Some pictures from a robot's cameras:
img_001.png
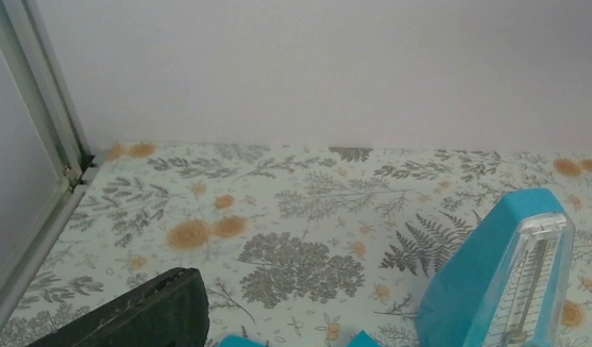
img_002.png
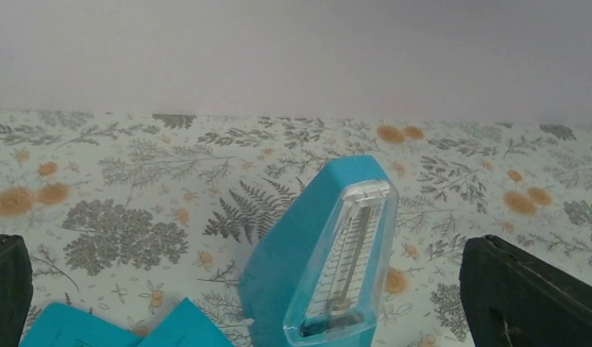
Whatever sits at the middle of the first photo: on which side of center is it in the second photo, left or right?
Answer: left
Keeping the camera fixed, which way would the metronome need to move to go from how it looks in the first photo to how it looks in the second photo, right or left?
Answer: left
